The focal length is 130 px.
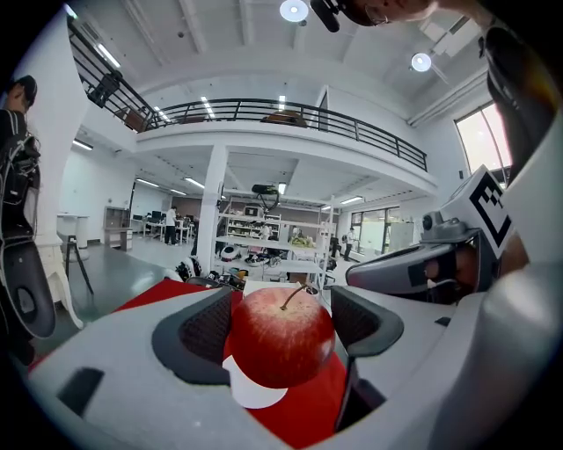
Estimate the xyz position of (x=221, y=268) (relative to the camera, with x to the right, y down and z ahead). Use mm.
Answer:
(-1387, 1038, 2794)

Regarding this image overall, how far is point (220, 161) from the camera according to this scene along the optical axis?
2029 millimetres

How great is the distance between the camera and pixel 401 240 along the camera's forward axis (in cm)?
324.3

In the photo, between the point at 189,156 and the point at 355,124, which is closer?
the point at 355,124

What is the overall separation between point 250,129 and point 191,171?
3.25 meters

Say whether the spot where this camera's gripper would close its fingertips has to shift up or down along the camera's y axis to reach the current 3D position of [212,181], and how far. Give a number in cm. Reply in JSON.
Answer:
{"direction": "up", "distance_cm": 75.3}

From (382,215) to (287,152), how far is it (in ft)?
16.54

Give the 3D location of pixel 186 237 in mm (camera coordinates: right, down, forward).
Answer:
(-4262, 653, 5204)

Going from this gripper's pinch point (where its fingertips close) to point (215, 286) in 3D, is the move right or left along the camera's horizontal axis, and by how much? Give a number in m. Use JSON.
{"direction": "left", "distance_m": 0.908}

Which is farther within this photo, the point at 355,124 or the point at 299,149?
the point at 355,124

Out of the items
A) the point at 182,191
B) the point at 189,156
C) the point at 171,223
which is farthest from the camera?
the point at 182,191

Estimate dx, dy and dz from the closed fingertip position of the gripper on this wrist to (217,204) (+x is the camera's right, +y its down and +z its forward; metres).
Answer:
(-1.070, -0.367, 1.948)

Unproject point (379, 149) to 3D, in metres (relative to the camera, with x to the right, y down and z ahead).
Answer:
(2.000, -1.510, 2.157)

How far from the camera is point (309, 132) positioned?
2024 millimetres

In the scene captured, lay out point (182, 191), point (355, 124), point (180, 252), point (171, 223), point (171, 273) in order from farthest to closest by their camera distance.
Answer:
point (182, 191) > point (171, 223) > point (180, 252) > point (355, 124) > point (171, 273)

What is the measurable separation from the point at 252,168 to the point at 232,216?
2.04 meters

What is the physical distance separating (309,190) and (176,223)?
5.69 m

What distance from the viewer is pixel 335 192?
496.7 cm

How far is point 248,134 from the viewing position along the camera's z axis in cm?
203.6

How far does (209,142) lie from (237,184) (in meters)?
2.89

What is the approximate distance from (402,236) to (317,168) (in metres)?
3.33

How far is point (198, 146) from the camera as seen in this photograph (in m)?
2.02

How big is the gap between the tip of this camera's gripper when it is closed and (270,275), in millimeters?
2253

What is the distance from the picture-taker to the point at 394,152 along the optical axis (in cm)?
253.8

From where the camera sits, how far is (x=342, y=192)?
451.9 centimetres

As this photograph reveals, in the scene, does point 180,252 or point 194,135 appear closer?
point 194,135

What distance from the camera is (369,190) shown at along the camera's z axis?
404.4 centimetres
